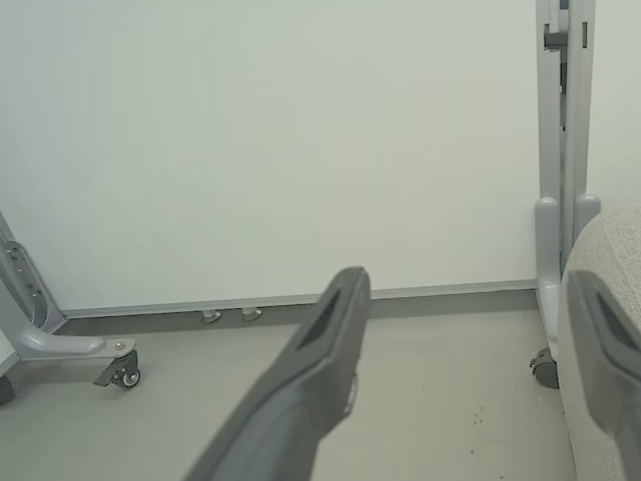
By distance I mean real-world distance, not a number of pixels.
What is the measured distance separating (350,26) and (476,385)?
0.569 metres

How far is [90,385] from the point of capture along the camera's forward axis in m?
1.017

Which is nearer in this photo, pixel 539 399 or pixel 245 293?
pixel 539 399

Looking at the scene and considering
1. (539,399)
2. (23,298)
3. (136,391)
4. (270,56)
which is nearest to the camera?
(539,399)

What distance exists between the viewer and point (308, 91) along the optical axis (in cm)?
78.6

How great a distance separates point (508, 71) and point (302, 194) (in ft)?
1.273

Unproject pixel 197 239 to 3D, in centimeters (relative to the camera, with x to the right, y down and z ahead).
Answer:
(-21.0, -0.1, 96.6)

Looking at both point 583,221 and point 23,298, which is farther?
point 23,298

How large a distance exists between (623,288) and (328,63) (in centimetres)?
54.2

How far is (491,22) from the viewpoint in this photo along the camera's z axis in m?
0.669

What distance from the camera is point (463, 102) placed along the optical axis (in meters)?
0.729

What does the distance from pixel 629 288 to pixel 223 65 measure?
2.158 feet

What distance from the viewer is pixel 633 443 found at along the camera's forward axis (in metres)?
0.064

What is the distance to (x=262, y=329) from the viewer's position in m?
1.037

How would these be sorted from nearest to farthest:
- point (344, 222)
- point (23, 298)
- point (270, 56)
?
point (270, 56)
point (344, 222)
point (23, 298)

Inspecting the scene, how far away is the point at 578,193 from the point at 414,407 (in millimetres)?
425

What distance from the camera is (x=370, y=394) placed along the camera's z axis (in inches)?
31.37

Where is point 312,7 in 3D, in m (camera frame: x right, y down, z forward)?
(-0.010, -0.329, 0.729)

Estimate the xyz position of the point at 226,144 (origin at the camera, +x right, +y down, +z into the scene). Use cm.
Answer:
(-14.5, -15.3, 86.3)

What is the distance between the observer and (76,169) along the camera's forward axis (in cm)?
95.5

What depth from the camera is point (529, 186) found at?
75.6 centimetres

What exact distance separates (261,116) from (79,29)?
0.936 ft

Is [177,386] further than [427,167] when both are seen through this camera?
Yes
